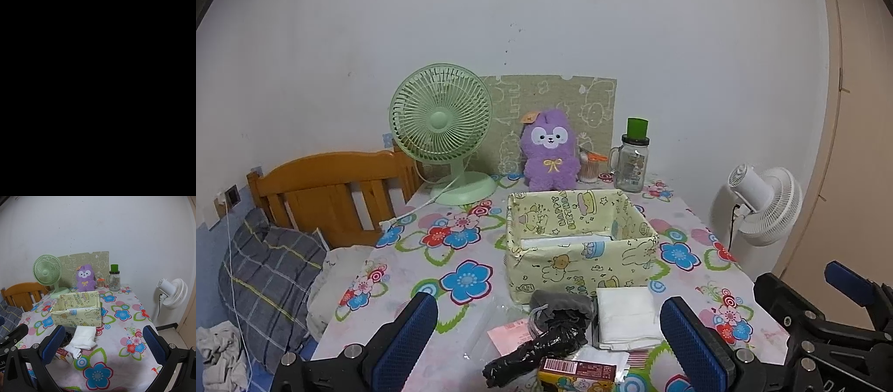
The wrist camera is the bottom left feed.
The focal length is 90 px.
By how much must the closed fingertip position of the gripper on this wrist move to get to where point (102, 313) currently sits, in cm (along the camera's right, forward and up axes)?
(0.9, 31.8, -5.2)

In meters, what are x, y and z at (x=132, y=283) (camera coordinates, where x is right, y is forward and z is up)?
(0.297, 0.773, 0.089)

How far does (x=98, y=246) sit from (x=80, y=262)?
18.9cm

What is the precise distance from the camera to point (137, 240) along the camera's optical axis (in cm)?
60.7

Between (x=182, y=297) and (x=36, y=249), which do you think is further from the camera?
(x=36, y=249)

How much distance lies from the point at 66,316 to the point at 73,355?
5.70 inches

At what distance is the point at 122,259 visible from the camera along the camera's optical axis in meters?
0.689

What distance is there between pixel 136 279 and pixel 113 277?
26.5cm

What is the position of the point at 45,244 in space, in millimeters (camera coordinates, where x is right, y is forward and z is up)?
(-461, 636, 431)

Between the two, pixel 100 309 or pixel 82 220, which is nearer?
pixel 100 309

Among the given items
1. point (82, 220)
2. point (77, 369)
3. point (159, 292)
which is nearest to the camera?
point (77, 369)

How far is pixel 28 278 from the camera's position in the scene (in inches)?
30.09

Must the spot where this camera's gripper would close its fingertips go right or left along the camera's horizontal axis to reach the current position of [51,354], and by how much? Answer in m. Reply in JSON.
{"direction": "left", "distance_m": 0.056}

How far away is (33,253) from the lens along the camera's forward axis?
66.2 cm

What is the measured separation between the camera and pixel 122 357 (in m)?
0.229

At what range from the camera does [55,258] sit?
511 mm

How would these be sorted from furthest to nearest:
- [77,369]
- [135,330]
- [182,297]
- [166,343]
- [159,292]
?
[159,292]
[182,297]
[135,330]
[77,369]
[166,343]

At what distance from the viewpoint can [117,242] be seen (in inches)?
24.91

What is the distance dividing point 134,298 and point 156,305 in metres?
0.519

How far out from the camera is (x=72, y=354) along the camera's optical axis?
23.7 centimetres

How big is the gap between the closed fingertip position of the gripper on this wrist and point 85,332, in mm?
184

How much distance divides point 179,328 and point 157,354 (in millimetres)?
1474

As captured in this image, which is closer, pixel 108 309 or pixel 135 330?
pixel 135 330

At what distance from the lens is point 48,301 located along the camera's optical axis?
0.606 meters

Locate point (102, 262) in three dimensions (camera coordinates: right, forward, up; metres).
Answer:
(0.028, 0.709, 0.249)

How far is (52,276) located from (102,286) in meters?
0.372

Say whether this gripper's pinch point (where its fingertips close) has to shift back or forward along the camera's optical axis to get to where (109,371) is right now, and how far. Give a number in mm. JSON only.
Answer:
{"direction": "forward", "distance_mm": 66}
